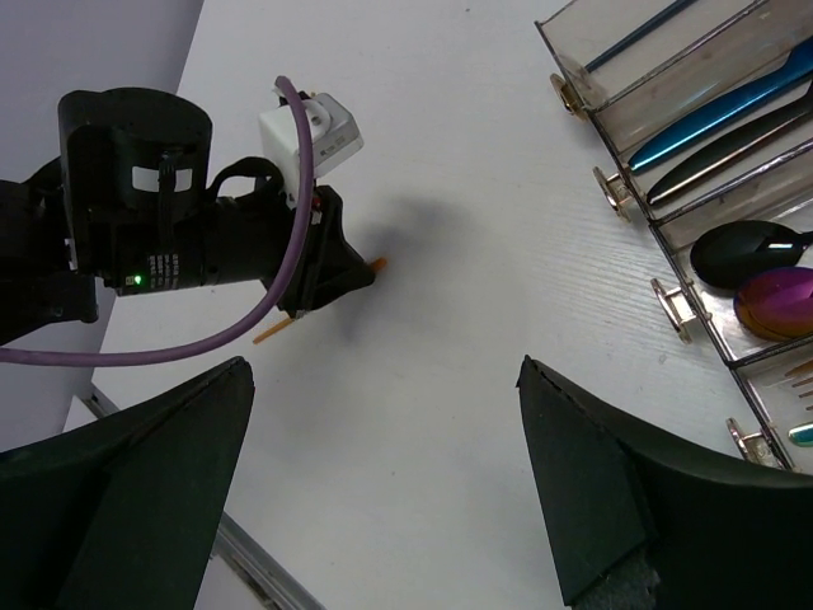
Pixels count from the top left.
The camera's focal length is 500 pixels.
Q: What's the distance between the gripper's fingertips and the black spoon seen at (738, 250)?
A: 225 mm
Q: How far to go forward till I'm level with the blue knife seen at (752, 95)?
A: 203 mm
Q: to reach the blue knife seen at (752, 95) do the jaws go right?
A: yes
